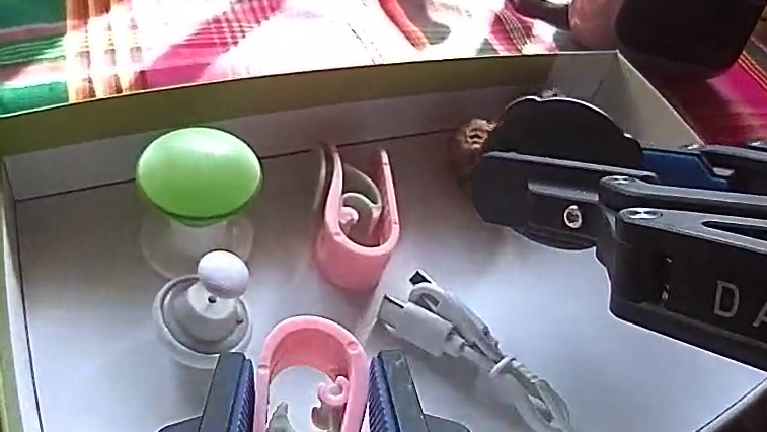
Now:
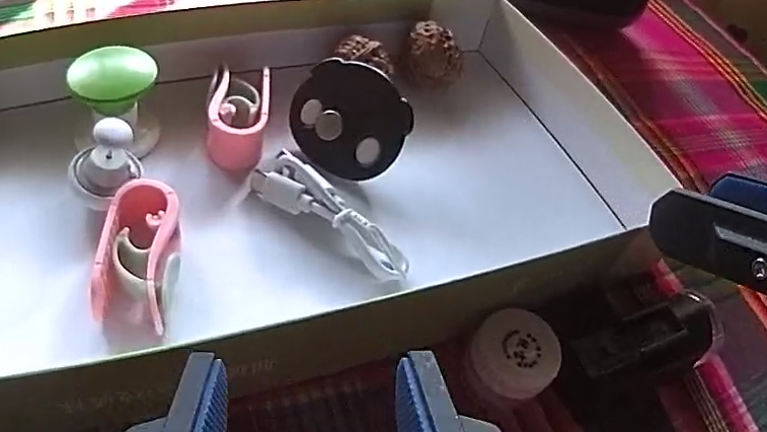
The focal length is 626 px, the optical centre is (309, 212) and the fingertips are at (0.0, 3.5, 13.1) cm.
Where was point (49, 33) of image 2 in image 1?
[104, 102]
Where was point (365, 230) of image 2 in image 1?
[527, 381]
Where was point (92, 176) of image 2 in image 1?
[189, 325]
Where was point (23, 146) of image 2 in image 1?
[72, 257]
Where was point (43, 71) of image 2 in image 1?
[95, 152]
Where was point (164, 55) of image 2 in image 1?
[251, 130]
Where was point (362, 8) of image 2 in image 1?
[476, 71]
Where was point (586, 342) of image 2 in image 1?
out of view
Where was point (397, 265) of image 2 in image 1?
[564, 421]
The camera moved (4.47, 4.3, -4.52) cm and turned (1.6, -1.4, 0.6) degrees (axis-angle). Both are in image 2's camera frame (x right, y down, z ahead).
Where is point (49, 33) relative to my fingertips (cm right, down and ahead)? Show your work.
Match in image 1: (104, 102)
Lens distortion: too large to triangulate
Depth by eye ≈ 21.9 cm
Right of the camera ≈ -10.0 cm
Down from the camera ≈ -6.9 cm
Offset = (right, down, depth) - fingertips = (-10.0, -6.9, 21.9) - (0.0, 3.5, 13.1) = (-10.0, -10.4, 8.8) cm
Between the fingers? no
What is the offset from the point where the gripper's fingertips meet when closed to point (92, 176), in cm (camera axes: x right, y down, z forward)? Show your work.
Match in image 1: (189, 325)
Lens distortion: small
Without the rotation = (189, 325) rotated by (-1.6, 1.4, -0.6) degrees = (205, 344)
Shift in y = 344 - 176 = 168 px
Pixels from centre = 344 - 212 = 132 px
Depth = (focal length · move down - pixels from centre · move ahead) / shift = (626 · 4.3 - 132 · (-4.52)) / 168 = (2691.8 - (-596.64)) / 168 = 3288.44 / 168 = 19.6 cm
Right of the camera ≈ -7.1 cm
Down from the camera ≈ -1.2 cm
Offset = (right, down, depth) - fingertips = (-7.1, -1.2, 19.6) - (0.0, 3.5, 13.1) = (-7.1, -4.7, 6.5) cm
Between the fingers? no
